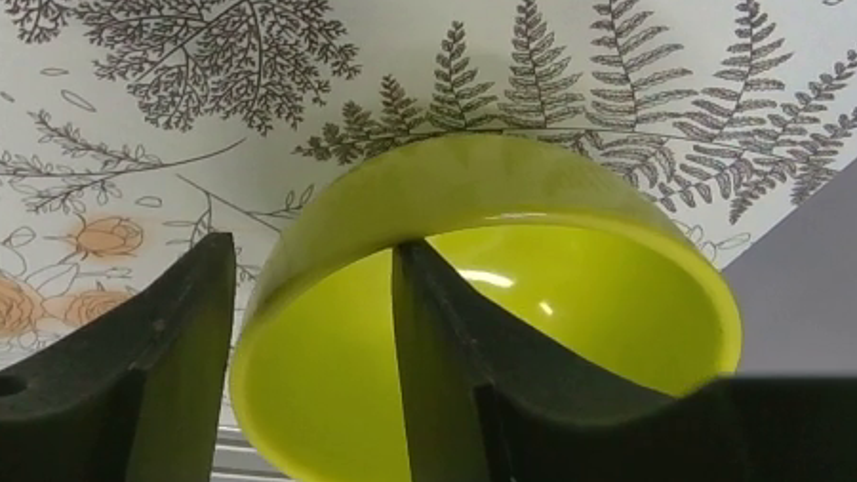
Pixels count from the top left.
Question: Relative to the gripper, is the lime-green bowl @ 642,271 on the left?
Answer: nope

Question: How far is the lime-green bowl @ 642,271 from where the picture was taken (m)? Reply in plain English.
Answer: The camera sees the lime-green bowl @ 642,271 at a depth of 0.18 m.

